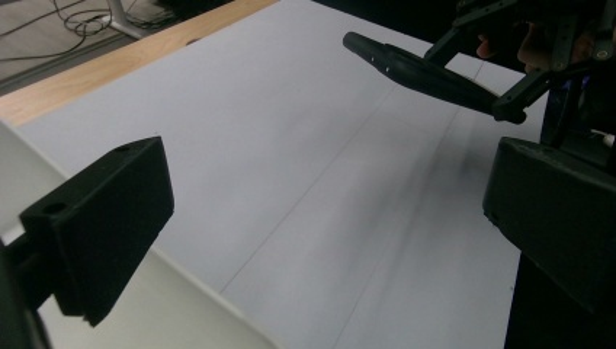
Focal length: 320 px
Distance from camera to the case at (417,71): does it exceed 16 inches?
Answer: Nope
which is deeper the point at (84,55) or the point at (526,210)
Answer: The point at (84,55)
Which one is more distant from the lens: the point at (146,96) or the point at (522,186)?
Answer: The point at (146,96)
